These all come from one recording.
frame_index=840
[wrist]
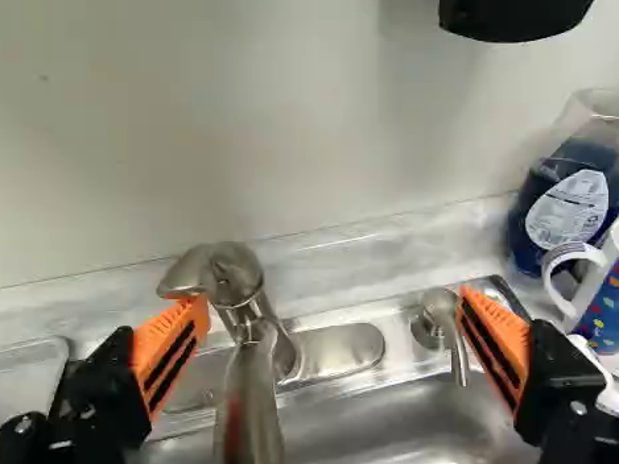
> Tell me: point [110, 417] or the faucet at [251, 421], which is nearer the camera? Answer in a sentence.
Comparing point [110, 417] with the faucet at [251, 421], the nearer to the camera is point [110, 417].
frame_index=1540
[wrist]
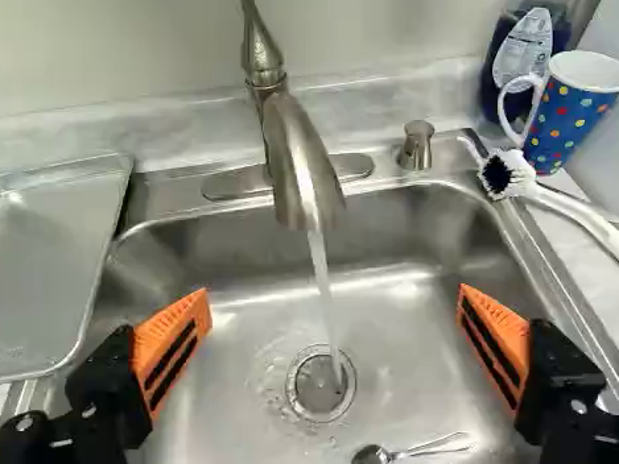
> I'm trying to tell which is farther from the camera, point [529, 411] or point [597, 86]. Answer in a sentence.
In terms of distance to the camera, between point [529, 411] and point [597, 86] the larger belongs to point [597, 86].
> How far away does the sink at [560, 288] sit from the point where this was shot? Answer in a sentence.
Along the camera's viewing axis, the sink at [560, 288] is 13.4 in out.
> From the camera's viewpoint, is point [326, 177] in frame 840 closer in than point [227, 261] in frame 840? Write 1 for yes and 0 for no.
0
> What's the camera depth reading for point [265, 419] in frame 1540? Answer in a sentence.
Point [265, 419] in frame 1540 is at a depth of 19.5 in.
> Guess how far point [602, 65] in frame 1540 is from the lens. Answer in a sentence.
The camera sees point [602, 65] in frame 1540 at a depth of 13.4 in.
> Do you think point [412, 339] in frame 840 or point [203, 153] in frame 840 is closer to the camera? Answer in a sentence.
Measured from the camera, the closer of point [412, 339] in frame 840 and point [203, 153] in frame 840 is point [203, 153] in frame 840.
